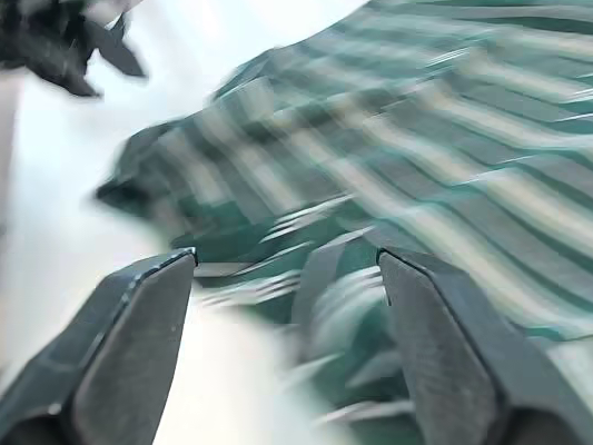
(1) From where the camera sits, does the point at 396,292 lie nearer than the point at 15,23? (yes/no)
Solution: Yes.
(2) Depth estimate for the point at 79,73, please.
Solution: 24.2 centimeters.
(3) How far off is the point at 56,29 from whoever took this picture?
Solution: 24.3 centimeters.
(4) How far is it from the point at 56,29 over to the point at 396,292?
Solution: 29.6 centimeters.
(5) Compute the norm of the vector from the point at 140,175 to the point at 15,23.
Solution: 12.7 centimeters.
